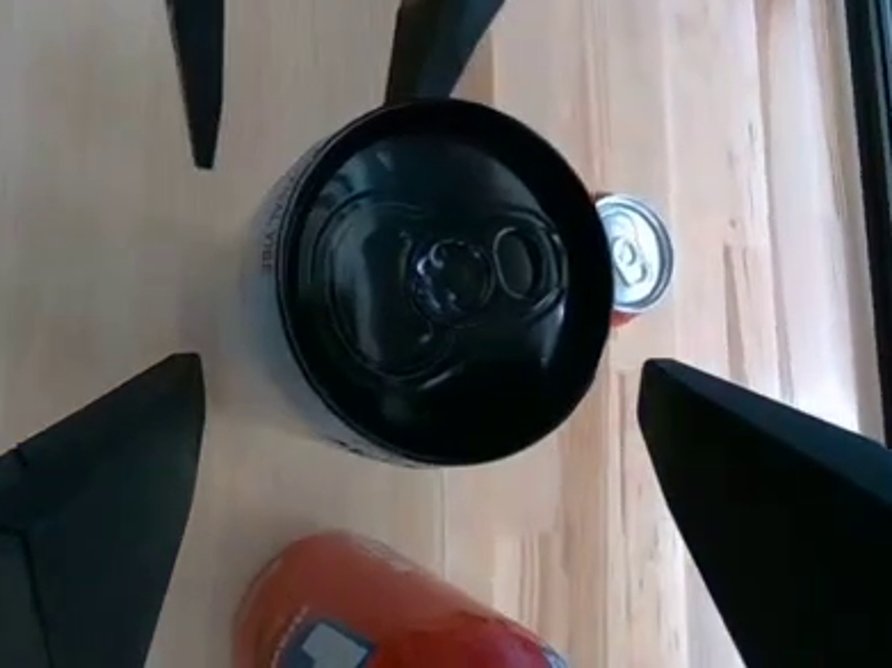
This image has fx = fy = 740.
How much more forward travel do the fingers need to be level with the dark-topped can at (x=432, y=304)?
0.2 in

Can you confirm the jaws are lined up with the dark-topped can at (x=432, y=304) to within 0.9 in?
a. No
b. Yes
b

